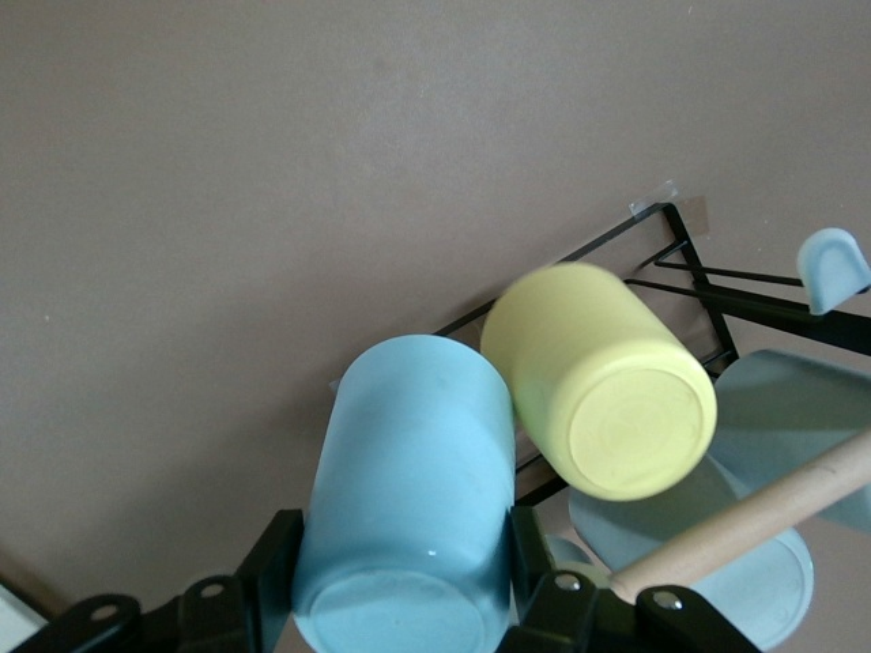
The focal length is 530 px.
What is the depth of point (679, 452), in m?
0.17
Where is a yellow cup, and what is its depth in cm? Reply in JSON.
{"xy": [615, 402], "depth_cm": 16.6}
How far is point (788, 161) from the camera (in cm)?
32.6
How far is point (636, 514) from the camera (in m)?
0.21
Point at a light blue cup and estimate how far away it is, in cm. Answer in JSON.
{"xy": [403, 572], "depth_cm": 11.7}
